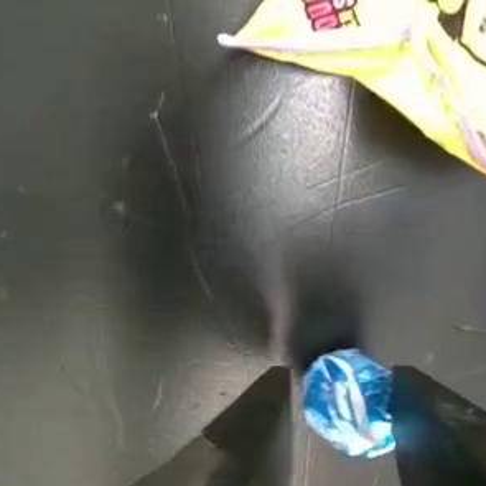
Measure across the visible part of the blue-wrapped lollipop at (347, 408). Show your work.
True size ≈ 2.1 cm
Edges: (345, 349), (350, 454)
Apparent size = √((350 - 345)² + (454 - 349)²) = 105 px
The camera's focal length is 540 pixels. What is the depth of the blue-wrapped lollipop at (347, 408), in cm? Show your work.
Distance from the camera = focal length × true size / apparent size = 540 × 2.1 / 105 = 10.8 cm
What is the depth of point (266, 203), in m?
0.105
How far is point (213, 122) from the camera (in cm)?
9.9
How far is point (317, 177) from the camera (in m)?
0.105
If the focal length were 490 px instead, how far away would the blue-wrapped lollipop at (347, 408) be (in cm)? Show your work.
Distance from the camera = focal length × true size / apparent size = 490 × 2.1 / 105 = 9.8 cm
